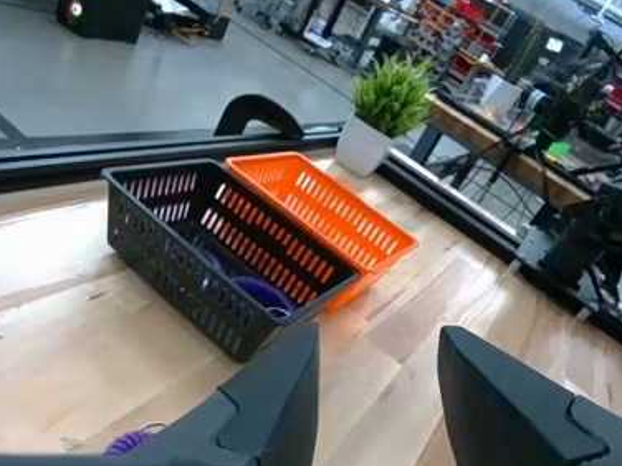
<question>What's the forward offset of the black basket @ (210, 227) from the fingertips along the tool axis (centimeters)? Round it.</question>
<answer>32 cm</answer>
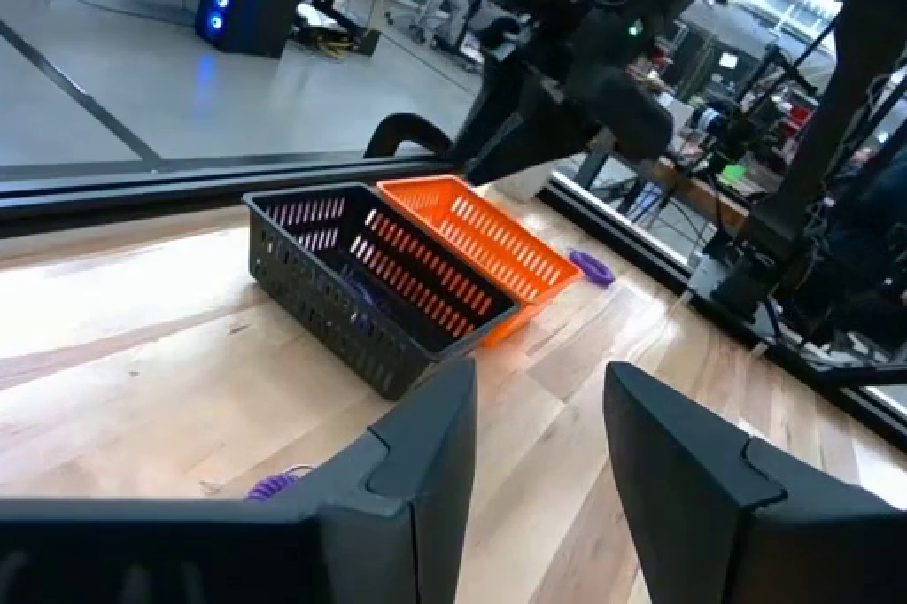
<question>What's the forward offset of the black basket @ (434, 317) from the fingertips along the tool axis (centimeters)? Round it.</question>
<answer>29 cm</answer>
